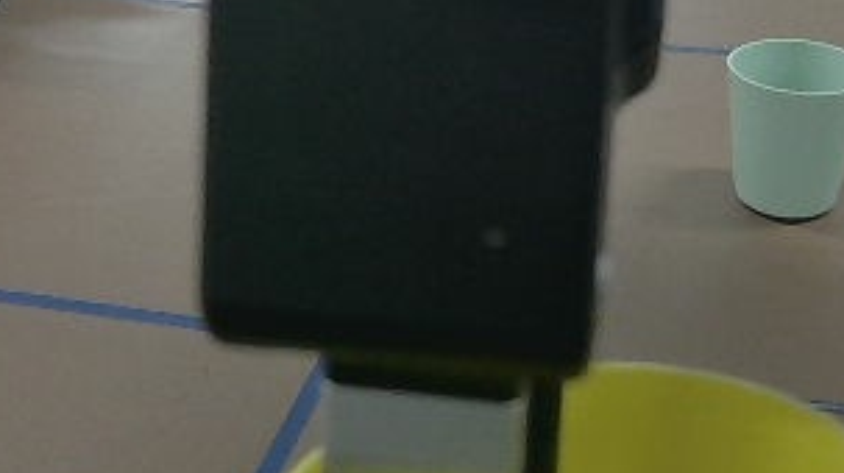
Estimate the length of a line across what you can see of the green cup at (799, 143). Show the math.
Physical size ≈ 10.4 cm
Opposite edges: (799, 40), (799, 218)
Size in pixels = 218 - 40 = 178 px
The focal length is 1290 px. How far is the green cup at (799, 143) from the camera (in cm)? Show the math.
Depth = focal length · physical size / size in pixels = 1290 · 10.4 / 178 = 75.4 cm
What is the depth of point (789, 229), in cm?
71.8
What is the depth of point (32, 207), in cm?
72.8
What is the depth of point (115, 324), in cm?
62.8
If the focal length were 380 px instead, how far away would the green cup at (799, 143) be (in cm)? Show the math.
Depth = focal length · physical size / size in pixels = 380 · 10.4 / 178 = 22.2 cm
